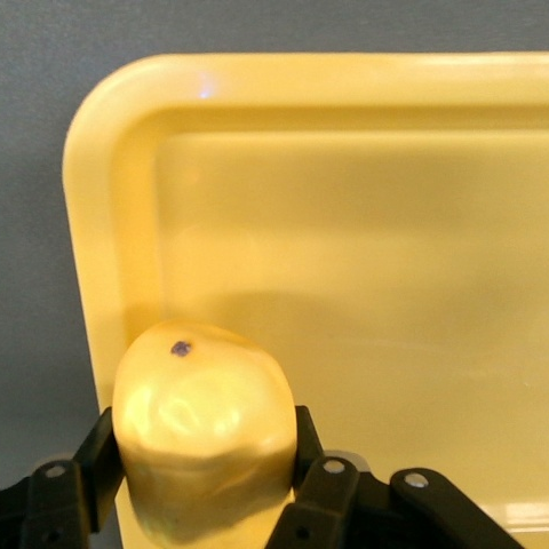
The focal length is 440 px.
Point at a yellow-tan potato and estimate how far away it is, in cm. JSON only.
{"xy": [203, 434], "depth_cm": 11.9}
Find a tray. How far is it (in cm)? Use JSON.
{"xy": [357, 228], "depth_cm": 17.6}
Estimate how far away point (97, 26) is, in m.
0.15
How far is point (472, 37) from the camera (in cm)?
15.6
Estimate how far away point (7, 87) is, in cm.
15.8
